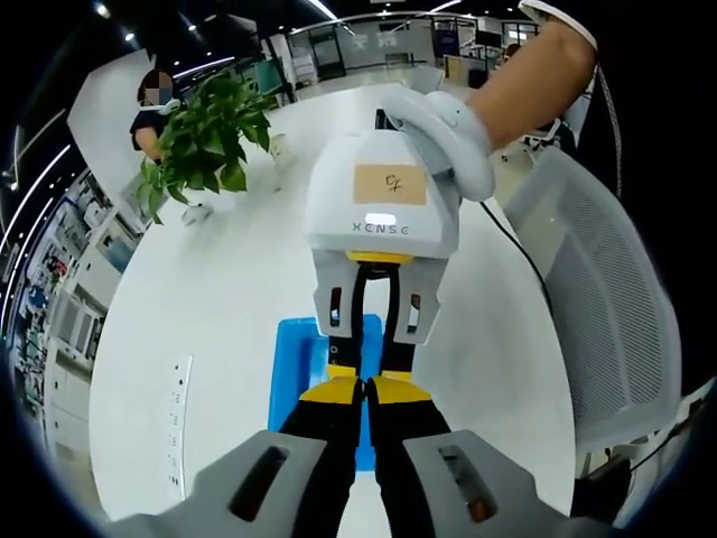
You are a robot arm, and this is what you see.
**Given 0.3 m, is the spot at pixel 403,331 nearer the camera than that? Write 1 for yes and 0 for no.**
1

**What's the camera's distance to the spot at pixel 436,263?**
~0.140 m

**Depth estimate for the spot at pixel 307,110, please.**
~1.038 m

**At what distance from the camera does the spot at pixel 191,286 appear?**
~0.412 m

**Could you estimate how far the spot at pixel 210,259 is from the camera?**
~0.448 m

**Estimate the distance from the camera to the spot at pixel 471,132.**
~0.072 m

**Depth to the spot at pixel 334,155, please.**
~0.088 m

